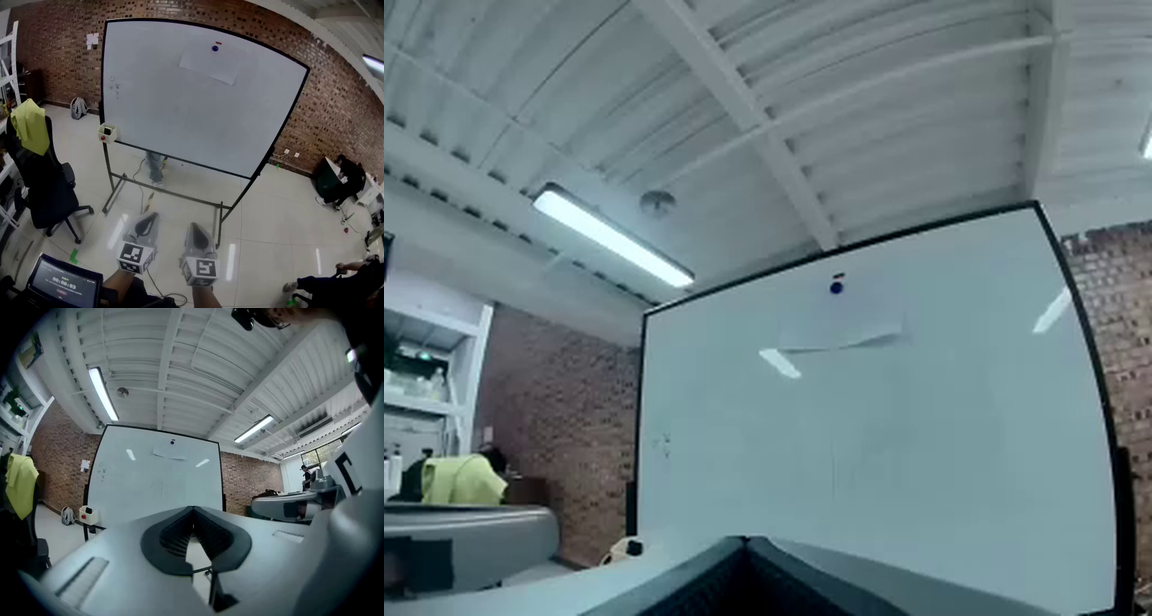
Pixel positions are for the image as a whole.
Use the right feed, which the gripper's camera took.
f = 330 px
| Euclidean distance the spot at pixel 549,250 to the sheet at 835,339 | 272 cm. |
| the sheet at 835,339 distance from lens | 77 cm. |
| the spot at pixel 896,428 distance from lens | 63 cm. |
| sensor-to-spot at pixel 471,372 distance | 134 cm. |
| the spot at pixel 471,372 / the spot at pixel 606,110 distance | 154 cm. |
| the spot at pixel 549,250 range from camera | 254 cm. |
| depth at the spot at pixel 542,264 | 248 cm. |
